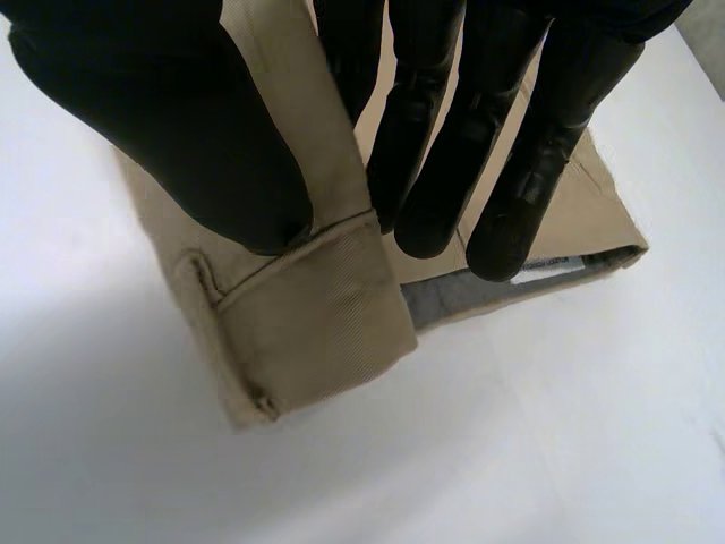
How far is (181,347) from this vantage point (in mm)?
181

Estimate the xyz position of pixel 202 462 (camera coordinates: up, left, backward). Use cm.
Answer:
(-7.5, 6.0, -17.0)

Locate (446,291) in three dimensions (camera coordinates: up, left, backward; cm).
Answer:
(-1.3, -4.9, -24.7)

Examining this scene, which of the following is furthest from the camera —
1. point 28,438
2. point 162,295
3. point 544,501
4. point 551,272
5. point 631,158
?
point 631,158

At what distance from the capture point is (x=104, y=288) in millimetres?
176

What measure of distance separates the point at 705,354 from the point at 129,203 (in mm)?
399

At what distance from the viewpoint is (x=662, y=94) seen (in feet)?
1.570

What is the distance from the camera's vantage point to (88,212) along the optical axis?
0.183 meters

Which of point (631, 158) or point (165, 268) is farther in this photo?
point (631, 158)

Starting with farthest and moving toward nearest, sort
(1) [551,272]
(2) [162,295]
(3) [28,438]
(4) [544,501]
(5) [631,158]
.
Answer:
(5) [631,158] → (1) [551,272] → (4) [544,501] → (2) [162,295] → (3) [28,438]

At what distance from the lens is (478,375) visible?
238 mm

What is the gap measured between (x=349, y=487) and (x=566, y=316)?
6.98 inches

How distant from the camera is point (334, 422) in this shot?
0.197 meters

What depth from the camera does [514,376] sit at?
9.77 inches

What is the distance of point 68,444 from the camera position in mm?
155

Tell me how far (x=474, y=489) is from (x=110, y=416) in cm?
16.4

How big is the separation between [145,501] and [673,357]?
340mm

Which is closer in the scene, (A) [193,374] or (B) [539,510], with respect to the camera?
(A) [193,374]

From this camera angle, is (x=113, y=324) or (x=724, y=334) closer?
(x=113, y=324)

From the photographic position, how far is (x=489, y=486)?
21.8 cm

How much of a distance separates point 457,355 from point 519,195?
139mm

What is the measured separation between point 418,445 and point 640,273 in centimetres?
23.7

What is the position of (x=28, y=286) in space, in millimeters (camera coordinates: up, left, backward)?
(-7, 123, -165)
